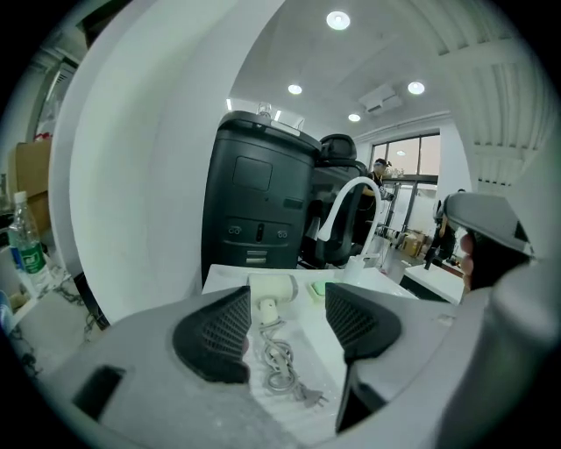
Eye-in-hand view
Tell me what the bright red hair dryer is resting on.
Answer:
The hair dryer is actually white or cream, not bright red, and it is resting on a white surface.
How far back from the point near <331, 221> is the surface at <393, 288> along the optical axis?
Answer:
9.8 centimetres
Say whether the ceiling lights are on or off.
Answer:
The ceiling lights are on.
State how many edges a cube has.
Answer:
A cube has 12 edges.
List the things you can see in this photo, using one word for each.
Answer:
Dryer, cord, plug, table, bottle, box, lights, ceiling, wall, window, gripper
